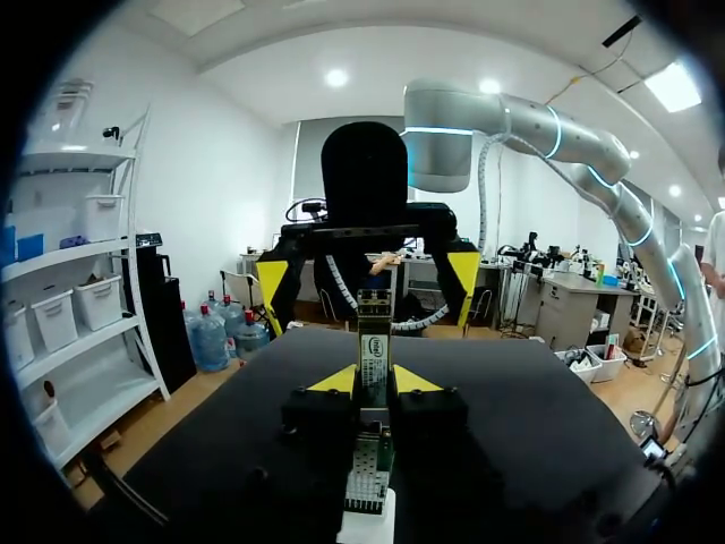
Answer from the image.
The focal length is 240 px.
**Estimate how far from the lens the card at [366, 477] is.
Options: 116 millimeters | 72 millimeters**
116 millimeters

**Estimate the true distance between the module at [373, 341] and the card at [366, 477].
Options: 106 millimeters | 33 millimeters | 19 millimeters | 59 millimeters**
106 millimeters

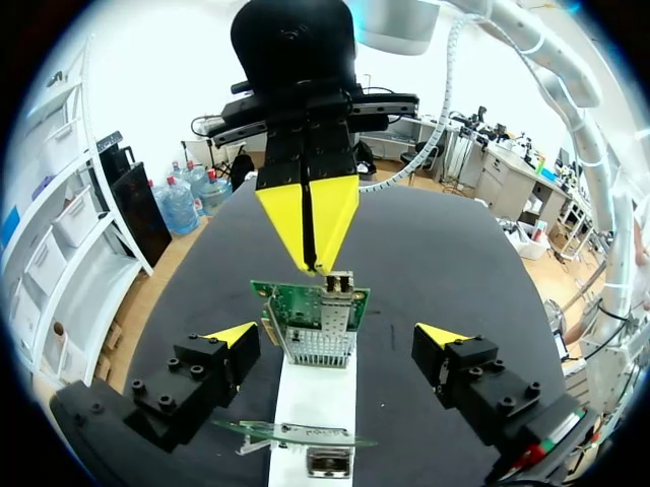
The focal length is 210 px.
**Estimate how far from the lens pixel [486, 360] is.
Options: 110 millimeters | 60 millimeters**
60 millimeters

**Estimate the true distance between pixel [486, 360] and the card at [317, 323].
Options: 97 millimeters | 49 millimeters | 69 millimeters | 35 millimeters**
97 millimeters

